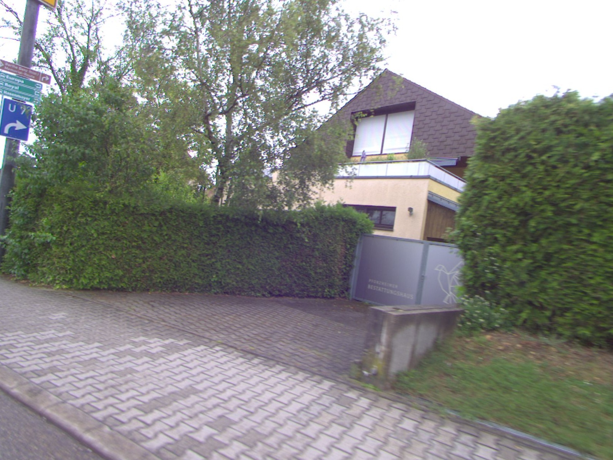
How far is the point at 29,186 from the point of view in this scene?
7423 mm

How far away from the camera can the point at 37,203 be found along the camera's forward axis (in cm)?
722

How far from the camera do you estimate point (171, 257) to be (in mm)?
7706

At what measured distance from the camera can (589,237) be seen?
4.04m

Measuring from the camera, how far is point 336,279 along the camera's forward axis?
1006 centimetres

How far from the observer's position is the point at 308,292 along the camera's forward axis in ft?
31.8

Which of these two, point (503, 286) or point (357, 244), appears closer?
point (503, 286)

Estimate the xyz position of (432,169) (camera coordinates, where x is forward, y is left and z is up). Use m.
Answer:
(12.68, -4.16, 1.92)

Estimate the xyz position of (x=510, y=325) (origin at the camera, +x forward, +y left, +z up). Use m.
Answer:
(4.68, -2.51, -1.13)

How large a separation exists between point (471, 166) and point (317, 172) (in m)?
4.06

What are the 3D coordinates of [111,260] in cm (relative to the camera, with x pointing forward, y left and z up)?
(704, 368, -56)

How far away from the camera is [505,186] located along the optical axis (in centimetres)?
459

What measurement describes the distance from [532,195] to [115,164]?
8.04m

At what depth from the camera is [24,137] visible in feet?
25.4

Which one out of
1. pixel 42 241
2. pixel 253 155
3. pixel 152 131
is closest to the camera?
pixel 42 241

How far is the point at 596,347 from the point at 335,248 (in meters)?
6.28

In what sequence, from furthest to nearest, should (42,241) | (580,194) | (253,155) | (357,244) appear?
(357,244), (253,155), (42,241), (580,194)

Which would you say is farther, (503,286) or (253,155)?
(253,155)

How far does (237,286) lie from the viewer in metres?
8.57

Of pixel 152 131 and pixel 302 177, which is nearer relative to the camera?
pixel 152 131

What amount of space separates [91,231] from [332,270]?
5.66 m

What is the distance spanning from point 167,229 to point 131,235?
70 cm

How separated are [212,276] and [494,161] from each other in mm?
5827
